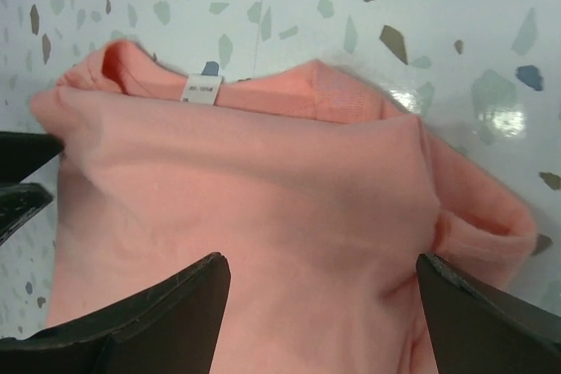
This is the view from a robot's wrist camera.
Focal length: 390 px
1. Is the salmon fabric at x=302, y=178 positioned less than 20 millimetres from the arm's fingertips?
no
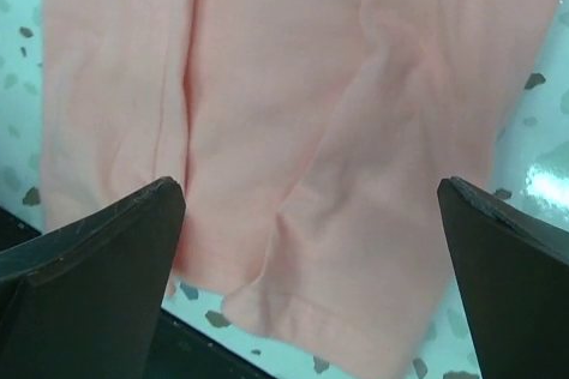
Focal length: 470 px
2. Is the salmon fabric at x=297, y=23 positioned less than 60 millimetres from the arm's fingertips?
no
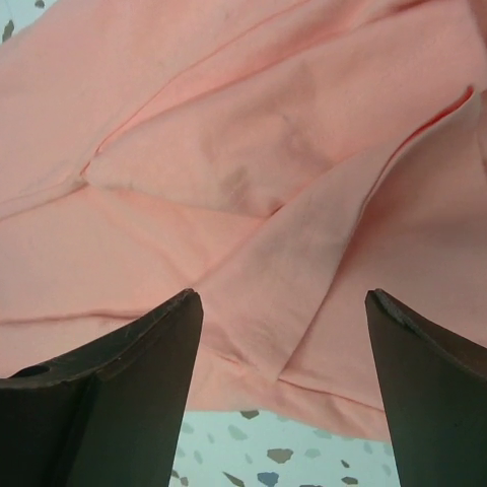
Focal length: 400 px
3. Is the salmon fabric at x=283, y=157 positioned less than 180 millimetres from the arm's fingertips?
yes
